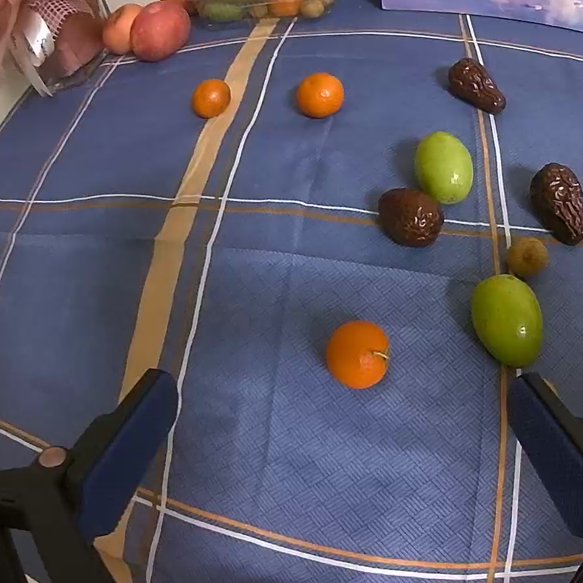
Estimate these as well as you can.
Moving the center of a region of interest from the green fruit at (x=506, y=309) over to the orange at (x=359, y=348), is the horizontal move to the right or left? Left
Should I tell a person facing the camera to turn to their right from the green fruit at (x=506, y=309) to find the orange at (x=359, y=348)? Yes
